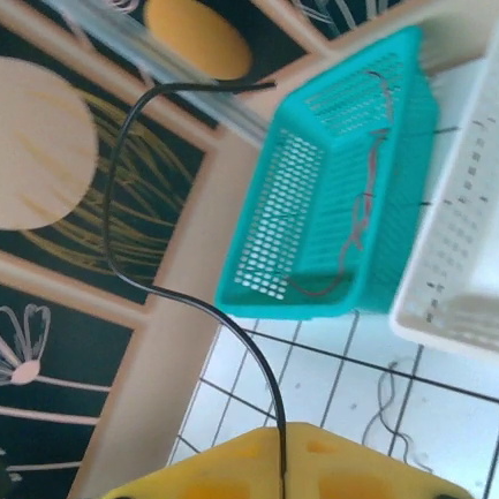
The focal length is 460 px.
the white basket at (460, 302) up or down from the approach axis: down
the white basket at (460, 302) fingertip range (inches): 15.4
